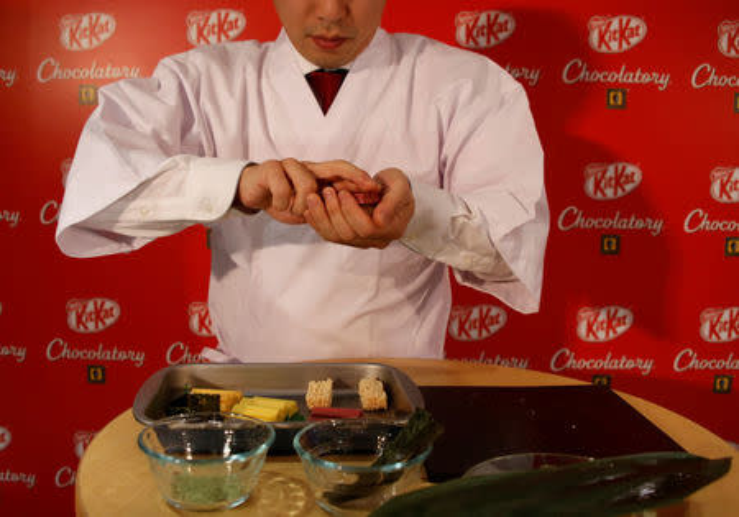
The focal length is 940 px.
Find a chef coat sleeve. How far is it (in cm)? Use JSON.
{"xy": [486, 192], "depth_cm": 131.4}
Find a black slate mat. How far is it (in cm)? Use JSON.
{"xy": [532, 425], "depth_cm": 102.7}
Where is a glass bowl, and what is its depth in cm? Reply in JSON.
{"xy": [206, 458], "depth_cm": 88.5}
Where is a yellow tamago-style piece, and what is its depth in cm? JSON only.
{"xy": [222, 396], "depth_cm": 101.5}
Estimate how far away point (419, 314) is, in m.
1.44
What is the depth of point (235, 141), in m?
1.41
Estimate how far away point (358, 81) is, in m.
1.42
